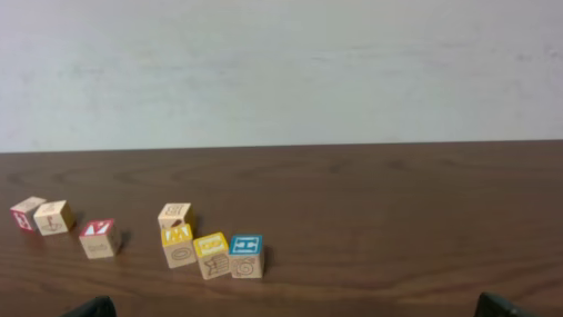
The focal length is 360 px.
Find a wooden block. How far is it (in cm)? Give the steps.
Pixel: (22, 210)
Edges: (21, 227), (31, 196)
Size in pixels = √((31 - 21)² + (227 - 196)²) = 33 px
Real size ≈ 3.9 cm
Distance from the camera = focal length × real size / size in pixels = 360 × 3.9 / 33 = 42.5 cm
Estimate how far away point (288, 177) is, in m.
0.519
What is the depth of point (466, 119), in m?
0.557
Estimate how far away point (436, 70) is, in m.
0.526
